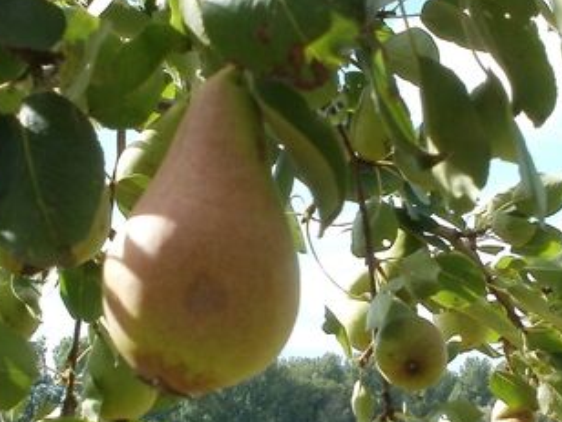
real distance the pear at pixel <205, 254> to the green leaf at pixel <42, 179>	0.10 meters.
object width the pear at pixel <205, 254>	0.05 meters.
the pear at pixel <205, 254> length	0.10 meters.
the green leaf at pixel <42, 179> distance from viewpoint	0.62 meters.
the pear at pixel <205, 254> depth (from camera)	0.54 meters.
